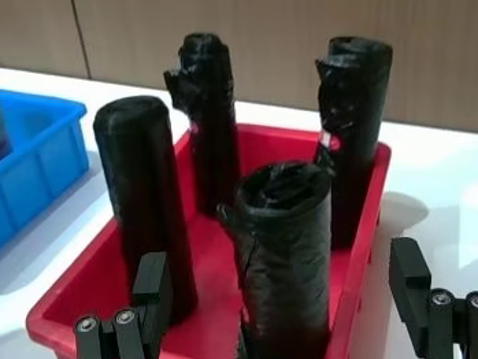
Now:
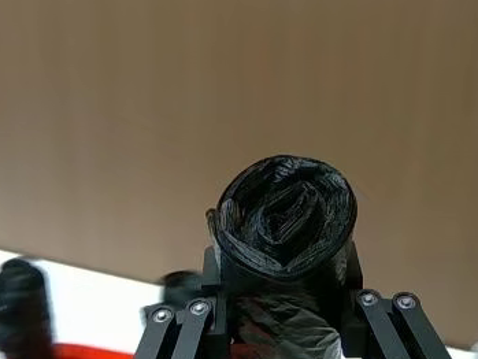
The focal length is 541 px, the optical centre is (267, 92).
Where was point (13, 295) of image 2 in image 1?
[201, 56]
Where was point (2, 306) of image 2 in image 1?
[191, 66]
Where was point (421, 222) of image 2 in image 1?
out of view
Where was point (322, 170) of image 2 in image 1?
on the gripper
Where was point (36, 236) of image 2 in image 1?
hidden
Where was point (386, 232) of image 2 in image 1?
out of view
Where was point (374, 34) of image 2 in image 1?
out of view
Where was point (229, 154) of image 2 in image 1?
out of view
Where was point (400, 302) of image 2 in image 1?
on the gripper
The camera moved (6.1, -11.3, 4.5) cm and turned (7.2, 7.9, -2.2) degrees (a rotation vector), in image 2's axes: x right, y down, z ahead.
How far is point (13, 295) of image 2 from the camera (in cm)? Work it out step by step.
In image 1: (201, 56)
Lens distortion: small
Without the rotation = (201, 56) rotated by (-7.2, -7.9, 2.2) degrees = (124, 120)
Shift in y = 120 − 295 = -175 px
Pixels from centre = 120 − 92 = 28 px
Depth = (focal length × move down − pixels from centre × move ahead) / shift = (541 × (-11.3) − 28 × 4.5) / (-175) = (-6113.3 − 126) / (-175) = -6239.3 / (-175) = 35.7 cm
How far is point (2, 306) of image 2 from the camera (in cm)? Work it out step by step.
In image 1: (191, 66)
Lens distortion: small
Without the rotation = (191, 66) rotated by (-7.2, -7.9, 2.2) degrees = (112, 130)
Shift in y = 130 − 306 = -176 px
Pixels from centre = 130 − 92 = 38 px
Depth = (focal length × move down − pixels from centre × move ahead) / shift = (541 × (-11.3) − 38 × 4.5) / (-176) = (-6113.3 − 171) / (-176) = -6284.3 / (-176) = 35.7 cm
